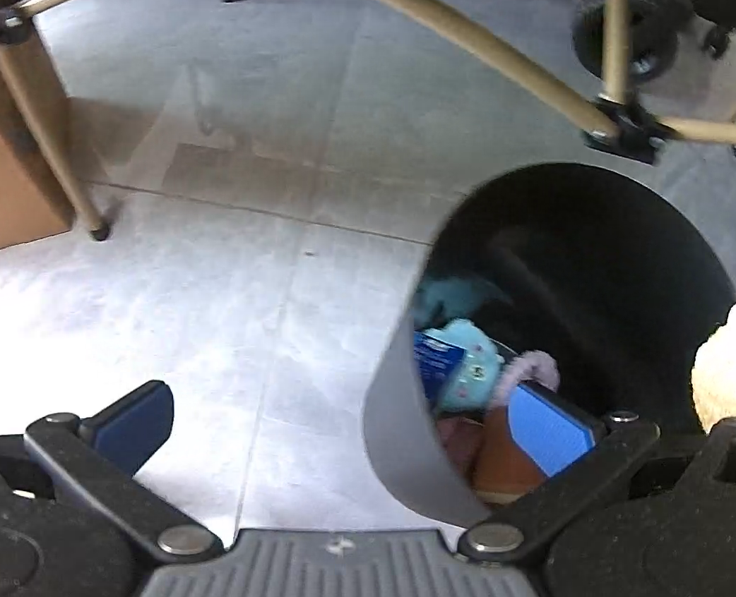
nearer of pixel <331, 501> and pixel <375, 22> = pixel <331, 501>
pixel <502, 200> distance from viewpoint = 30.2cm
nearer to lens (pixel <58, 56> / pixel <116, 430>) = pixel <116, 430>
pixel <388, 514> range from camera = 46.3cm
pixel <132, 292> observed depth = 50.8cm
